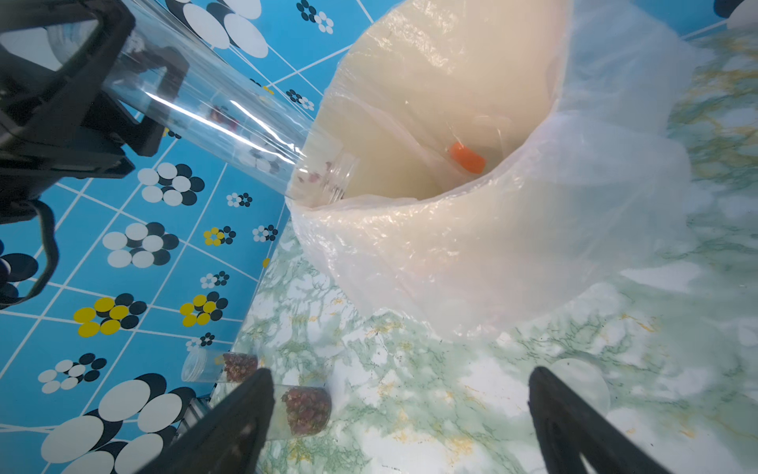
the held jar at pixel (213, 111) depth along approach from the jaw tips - 6 in
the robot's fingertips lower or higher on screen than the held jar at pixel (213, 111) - Lower
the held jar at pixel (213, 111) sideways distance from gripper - Left by 5 in
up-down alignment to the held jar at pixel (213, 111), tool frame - Up by 3 in
